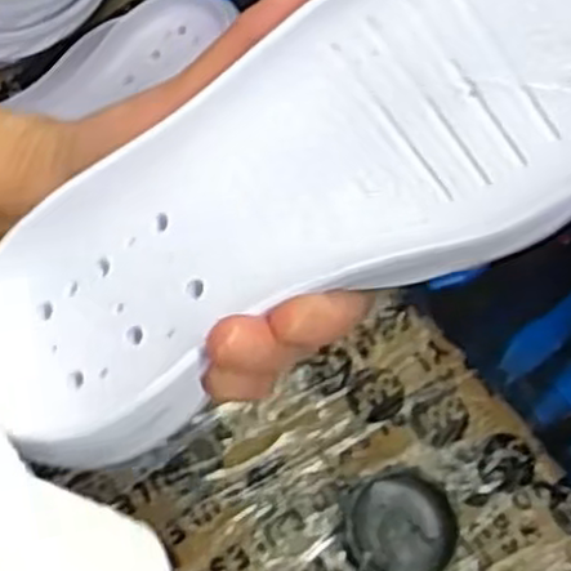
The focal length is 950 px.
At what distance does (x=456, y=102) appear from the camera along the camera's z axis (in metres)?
0.266

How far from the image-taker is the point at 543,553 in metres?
0.552

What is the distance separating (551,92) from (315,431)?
1.136 feet

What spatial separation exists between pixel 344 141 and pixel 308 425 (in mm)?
318

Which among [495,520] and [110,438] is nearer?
[110,438]

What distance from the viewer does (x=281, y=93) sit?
28.2 cm

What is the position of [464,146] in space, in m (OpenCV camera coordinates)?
(0.049, -0.039, 0.263)

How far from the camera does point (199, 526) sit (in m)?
0.546

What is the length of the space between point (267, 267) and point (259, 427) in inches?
12.04

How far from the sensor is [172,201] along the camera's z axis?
286 mm

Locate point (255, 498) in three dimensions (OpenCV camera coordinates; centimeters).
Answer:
(-1.7, 12.0, 55.3)

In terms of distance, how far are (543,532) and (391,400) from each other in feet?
0.360

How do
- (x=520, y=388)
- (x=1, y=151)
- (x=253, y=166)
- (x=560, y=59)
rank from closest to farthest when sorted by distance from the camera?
1. (x=560, y=59)
2. (x=253, y=166)
3. (x=1, y=151)
4. (x=520, y=388)

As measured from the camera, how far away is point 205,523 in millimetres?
547

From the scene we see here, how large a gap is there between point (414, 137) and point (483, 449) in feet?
1.098

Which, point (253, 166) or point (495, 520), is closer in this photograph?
point (253, 166)

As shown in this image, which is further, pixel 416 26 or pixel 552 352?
pixel 552 352

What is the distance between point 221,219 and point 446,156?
0.068 meters

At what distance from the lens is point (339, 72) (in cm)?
27.9

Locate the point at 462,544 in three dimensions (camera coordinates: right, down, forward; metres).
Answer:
(0.098, 0.143, 0.550)

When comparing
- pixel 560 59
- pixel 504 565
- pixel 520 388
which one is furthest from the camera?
pixel 520 388

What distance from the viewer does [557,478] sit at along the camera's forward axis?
566 millimetres

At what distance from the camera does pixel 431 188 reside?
0.265 metres
